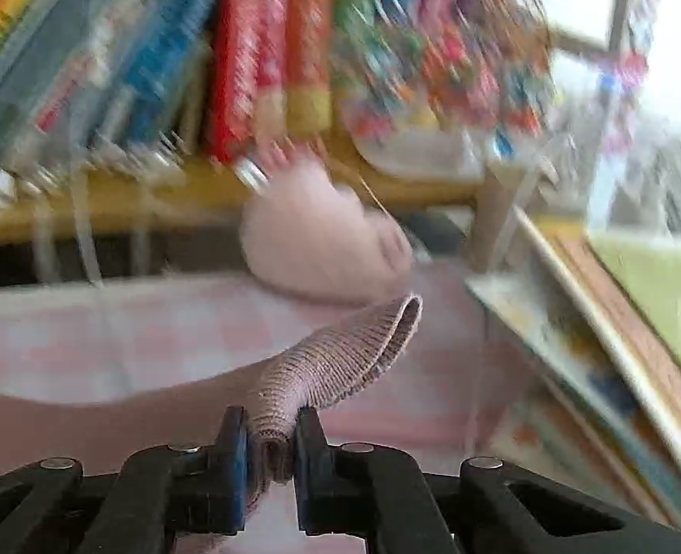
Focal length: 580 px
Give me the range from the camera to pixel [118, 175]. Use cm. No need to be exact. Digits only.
39
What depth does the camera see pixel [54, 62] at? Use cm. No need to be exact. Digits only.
36
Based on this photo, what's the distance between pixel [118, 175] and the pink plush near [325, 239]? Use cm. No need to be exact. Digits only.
16
